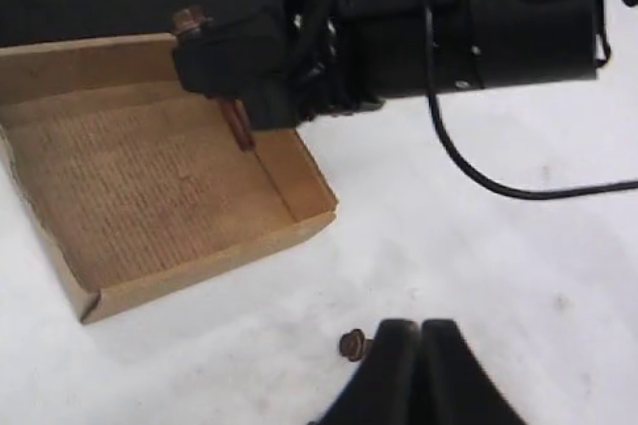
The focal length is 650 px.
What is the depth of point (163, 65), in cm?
43.6
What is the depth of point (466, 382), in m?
0.09
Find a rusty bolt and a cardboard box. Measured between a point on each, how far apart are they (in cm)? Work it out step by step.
Rusty bolt: pixel (355, 345), depth ~ 40.4 cm
Cardboard box: pixel (133, 176), depth ~ 39.6 cm
Difference in the image plane ~ 17.0 cm
Depth difference = 40.4 - 39.6 = 0.8 cm
Distance = sqrt(difference in the image plane**2 + depth difference**2) = sqrt(17.0**2 + 0.8**2) = 17.0 cm
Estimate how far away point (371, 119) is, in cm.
55.0
